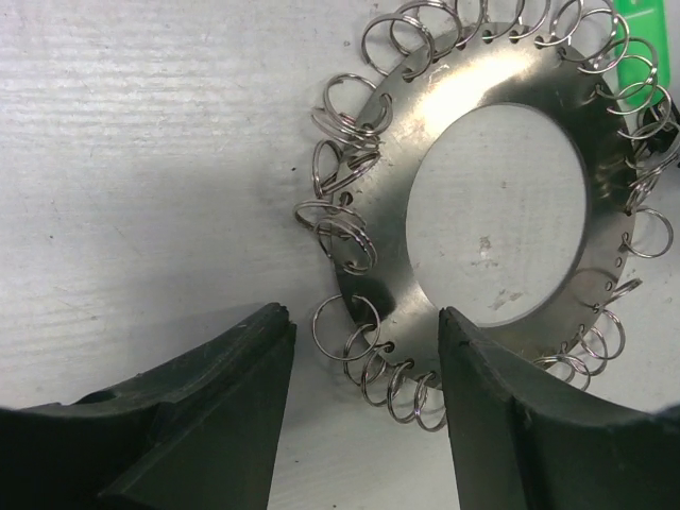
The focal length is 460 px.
**Question:** Tell me the distance between the camera and the spot at (114, 131). Report lengths in centimetres. Tell me briefly.
**Answer:** 13.0 cm or so.

**Question:** I'm checking: the wide silvery disc at (440, 117) further than 10 cm from the camera? Yes or no?
**Answer:** yes

**Question:** If I'm looking through this camera, how far away is the spot at (199, 209)? Report lengths in centimetres. Tell me briefly.
**Answer:** Approximately 14.0 cm.

**Question:** Which has the larger distance to the camera, the spot at (349, 138) or the spot at (86, 100)? Tell me briefly.
**Answer:** the spot at (349, 138)

